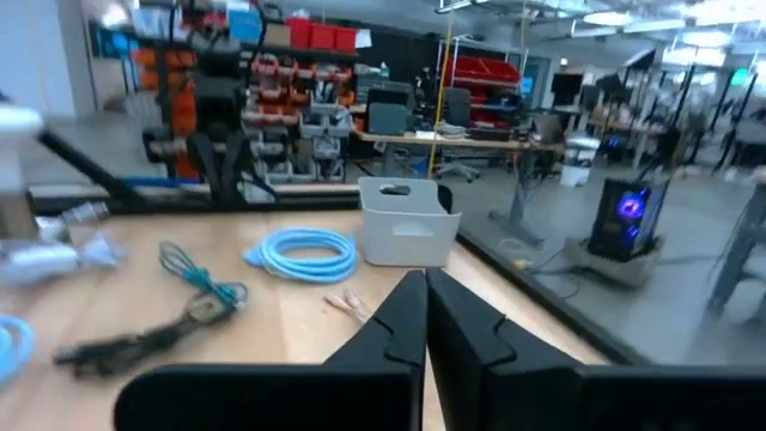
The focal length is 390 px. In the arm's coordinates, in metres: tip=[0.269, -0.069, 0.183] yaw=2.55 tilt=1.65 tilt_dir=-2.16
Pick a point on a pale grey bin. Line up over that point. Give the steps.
Pale grey bin: pixel (411, 228)
Going straight down, the gripper lands: below the picture
Gap right in the picture ≈ 0.030 m
Gap up in the picture ≈ 0.388 m
Picture right, in the arm's axes = (cos(yaw), sin(yaw)) = (cos(2.55), sin(2.55)) = (-0.830, 0.558)
Picture up, in the arm's axes = (-sin(yaw), cos(yaw)) = (-0.558, -0.830)
Move = gap right · picture right + gap up · picture up = 0.030 · (-0.830, 0.558) + 0.388 · (-0.558, -0.830) = (-0.241, -0.305) m
New position = tip + move = (0.269, -0.069) + (-0.241, -0.305) = (0.028, -0.374) m
Length of the move = √((-0.241)² + (-0.305)²) = 0.389 m
Lined up before moving (within 0.02 m)? 0.389 ≥ 0.02, so no
